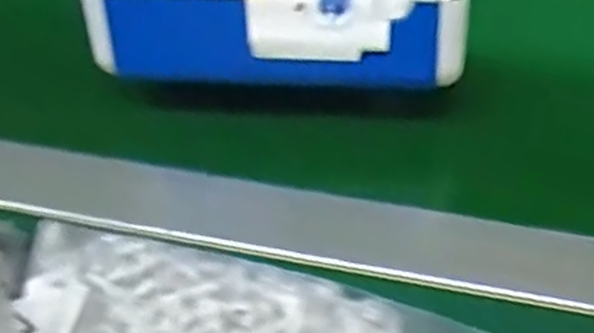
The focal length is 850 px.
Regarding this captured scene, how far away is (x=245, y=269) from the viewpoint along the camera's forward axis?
35.7 centimetres

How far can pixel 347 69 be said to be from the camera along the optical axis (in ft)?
1.36

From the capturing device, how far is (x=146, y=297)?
1.124 ft

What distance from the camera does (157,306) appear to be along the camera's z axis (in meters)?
0.34

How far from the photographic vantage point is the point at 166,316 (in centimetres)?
33.2

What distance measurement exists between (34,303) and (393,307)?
0.14 m

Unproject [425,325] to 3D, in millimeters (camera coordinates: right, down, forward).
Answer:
(54, 66, 348)

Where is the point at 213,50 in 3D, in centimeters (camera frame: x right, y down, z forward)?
(-3.9, -5.5, 40.7)

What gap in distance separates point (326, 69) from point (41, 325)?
17.7 cm

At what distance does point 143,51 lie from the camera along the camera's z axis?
0.41m

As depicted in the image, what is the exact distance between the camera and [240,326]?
0.33 meters

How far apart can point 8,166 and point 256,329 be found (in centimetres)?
36.1

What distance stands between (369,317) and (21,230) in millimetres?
158

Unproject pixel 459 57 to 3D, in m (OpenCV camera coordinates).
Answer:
(0.077, -0.051, 0.399)

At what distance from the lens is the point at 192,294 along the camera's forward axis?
0.34 metres

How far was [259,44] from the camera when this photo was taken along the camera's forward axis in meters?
0.45
